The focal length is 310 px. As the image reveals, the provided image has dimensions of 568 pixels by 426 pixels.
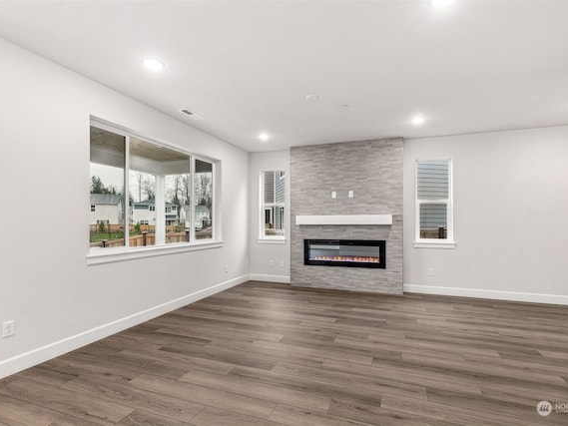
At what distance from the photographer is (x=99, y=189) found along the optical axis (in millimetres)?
3402

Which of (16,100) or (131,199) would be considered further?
(131,199)

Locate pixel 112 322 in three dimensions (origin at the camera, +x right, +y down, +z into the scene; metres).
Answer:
(-1.85, 1.19, 3.36)

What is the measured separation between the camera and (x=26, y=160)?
2614 millimetres

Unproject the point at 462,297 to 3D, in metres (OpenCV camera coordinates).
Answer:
(2.88, 1.37, 4.86)

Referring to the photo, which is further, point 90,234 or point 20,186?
point 90,234

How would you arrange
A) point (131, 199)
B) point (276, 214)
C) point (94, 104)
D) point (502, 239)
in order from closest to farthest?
point (94, 104) → point (131, 199) → point (502, 239) → point (276, 214)

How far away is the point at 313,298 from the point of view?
487cm

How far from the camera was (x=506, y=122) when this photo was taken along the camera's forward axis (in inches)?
170

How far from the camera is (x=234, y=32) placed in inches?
91.0

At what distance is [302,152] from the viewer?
19.1 feet

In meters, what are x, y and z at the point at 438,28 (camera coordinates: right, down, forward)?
(1.14, -1.35, 2.22)

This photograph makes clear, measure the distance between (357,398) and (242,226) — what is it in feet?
14.2

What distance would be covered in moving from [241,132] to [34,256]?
3170 mm

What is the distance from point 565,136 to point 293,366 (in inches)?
202

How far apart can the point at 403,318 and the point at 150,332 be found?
9.93 feet

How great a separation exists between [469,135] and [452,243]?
1809 millimetres

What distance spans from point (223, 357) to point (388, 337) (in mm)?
1714

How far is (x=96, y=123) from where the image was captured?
3343 mm

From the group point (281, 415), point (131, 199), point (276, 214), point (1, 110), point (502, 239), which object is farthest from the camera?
point (276, 214)

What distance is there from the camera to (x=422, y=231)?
17.4 feet

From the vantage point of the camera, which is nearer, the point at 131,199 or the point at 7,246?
the point at 7,246

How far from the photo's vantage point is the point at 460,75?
9.65 ft
